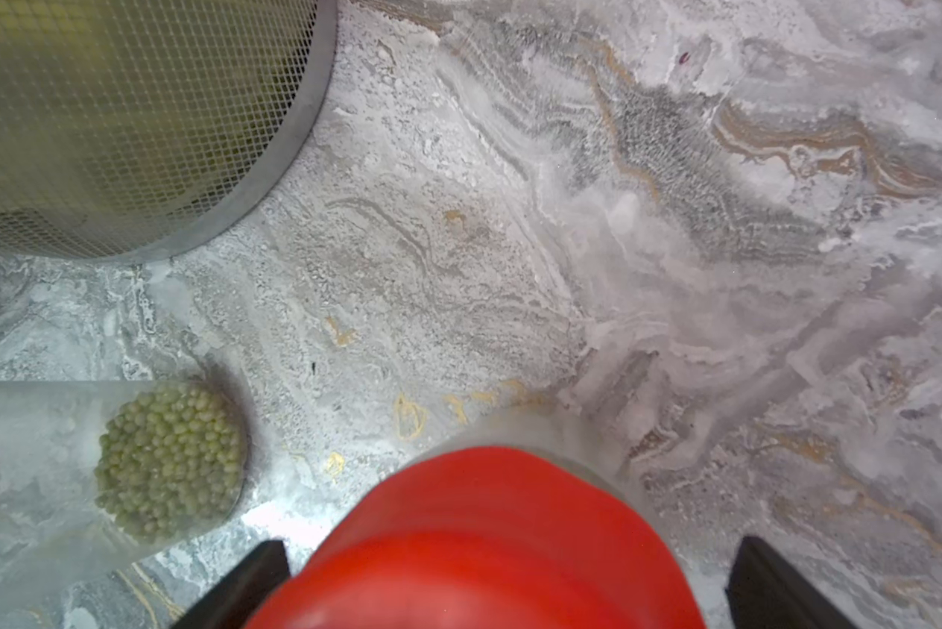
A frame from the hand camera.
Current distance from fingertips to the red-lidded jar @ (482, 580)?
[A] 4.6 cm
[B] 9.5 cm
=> [A]
